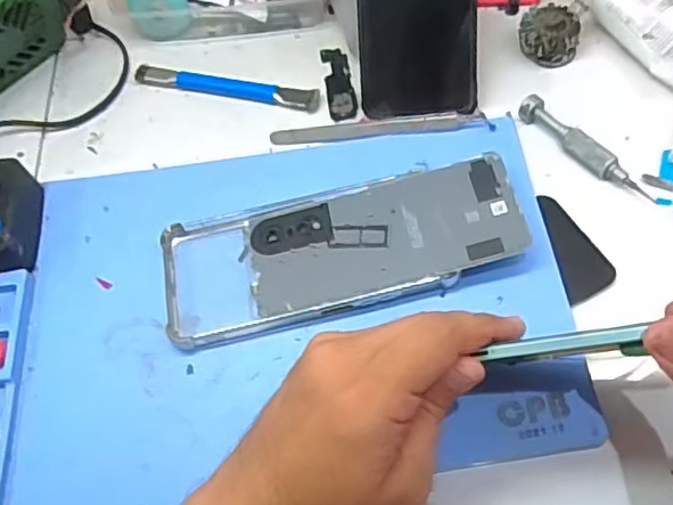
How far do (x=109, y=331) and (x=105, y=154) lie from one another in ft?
0.472

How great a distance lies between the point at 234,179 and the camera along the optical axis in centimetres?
45.0

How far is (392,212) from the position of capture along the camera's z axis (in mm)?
401

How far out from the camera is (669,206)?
1.310 feet

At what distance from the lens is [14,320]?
0.404 metres

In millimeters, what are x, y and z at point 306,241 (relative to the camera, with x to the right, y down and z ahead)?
(-17, -6, 405)

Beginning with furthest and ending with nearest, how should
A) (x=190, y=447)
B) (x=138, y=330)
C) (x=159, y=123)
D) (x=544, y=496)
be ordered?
(x=159, y=123) > (x=138, y=330) > (x=190, y=447) > (x=544, y=496)

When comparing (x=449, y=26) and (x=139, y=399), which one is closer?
(x=139, y=399)

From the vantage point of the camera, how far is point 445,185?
401mm

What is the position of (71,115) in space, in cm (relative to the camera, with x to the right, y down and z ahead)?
(-19.0, -9.8, 50.5)

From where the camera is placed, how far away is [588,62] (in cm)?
46.9

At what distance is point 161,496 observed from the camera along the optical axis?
13.77 inches

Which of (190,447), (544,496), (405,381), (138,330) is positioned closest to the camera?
(405,381)

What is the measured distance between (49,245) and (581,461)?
339 millimetres

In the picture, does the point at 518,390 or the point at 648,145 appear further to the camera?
the point at 648,145

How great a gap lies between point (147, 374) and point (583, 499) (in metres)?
0.242

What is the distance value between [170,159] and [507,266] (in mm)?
243

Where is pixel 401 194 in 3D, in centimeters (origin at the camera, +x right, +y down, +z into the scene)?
(4.1, -3.5, 40.8)

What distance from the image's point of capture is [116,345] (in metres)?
0.394

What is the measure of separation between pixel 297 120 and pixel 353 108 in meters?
0.040

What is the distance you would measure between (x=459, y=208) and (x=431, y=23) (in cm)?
13.2

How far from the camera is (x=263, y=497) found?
0.903 ft

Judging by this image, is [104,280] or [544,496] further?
[104,280]
